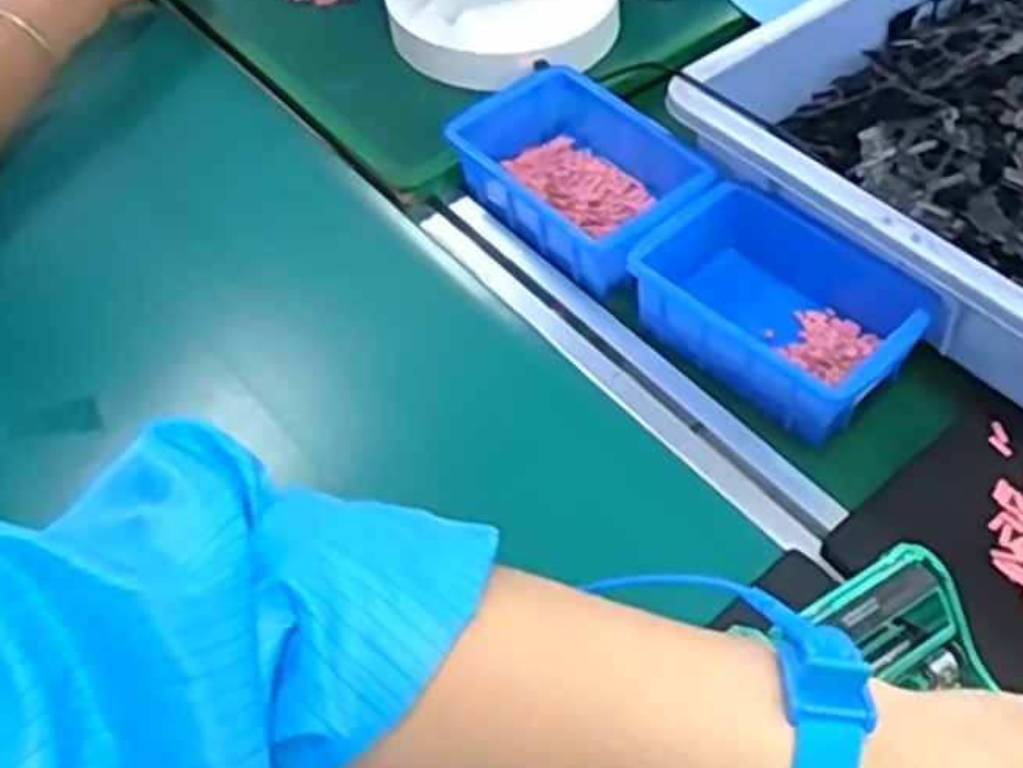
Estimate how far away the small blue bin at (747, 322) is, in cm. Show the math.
Edge pixels: (658, 223), (884, 383)
True size ~ 15.5 cm
Size in pixels = sqrt((884 - 658)**2 + (383 - 223)**2) = 277 px
Focal length ~ 1090 px
Depth = focal length * true size / size in pixels = 1090 * 15.5 / 277 = 61.0 cm
